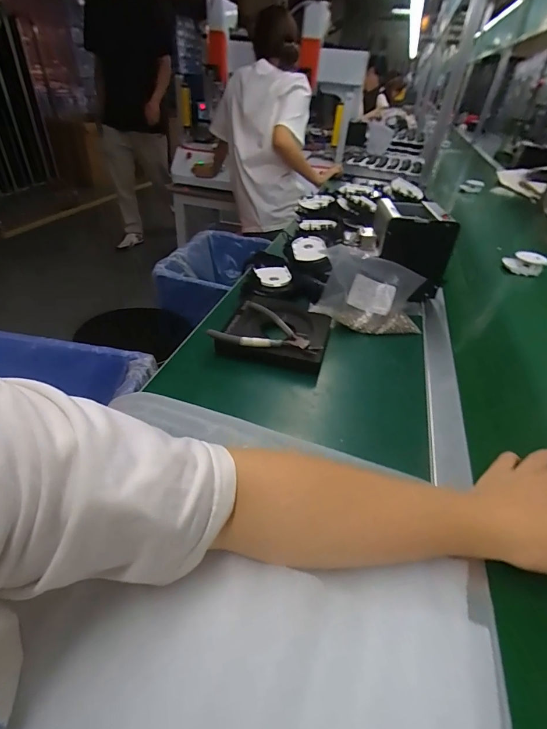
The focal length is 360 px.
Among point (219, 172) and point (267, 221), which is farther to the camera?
point (219, 172)

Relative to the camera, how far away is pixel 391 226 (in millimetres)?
606

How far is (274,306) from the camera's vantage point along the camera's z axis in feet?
1.951

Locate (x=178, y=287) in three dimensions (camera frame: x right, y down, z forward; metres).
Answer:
(-0.283, -0.231, 1.061)

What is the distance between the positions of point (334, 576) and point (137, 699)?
0.153m

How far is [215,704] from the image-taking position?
23.6 cm

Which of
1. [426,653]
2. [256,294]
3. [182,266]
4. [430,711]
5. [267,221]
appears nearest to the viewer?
[430,711]

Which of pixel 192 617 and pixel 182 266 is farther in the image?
pixel 182 266

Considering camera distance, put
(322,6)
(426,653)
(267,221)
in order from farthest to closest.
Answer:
(322,6), (267,221), (426,653)

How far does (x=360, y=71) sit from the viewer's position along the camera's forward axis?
6.177 ft

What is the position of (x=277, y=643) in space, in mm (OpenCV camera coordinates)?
(3, 198, 257)

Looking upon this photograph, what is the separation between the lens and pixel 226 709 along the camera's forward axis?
9.24 inches

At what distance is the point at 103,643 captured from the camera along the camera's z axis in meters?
0.244

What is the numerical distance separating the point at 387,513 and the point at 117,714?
0.219 meters

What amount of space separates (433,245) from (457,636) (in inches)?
21.92

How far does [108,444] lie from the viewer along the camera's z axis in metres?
0.211

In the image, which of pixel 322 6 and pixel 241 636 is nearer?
pixel 241 636

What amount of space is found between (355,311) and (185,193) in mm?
1752

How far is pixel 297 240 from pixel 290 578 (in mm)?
584

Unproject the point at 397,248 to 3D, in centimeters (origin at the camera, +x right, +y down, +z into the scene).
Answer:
(21.4, -20.3, 62.6)

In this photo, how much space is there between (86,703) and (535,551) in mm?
331

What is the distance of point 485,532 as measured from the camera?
284 mm

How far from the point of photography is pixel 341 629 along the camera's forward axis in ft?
0.849
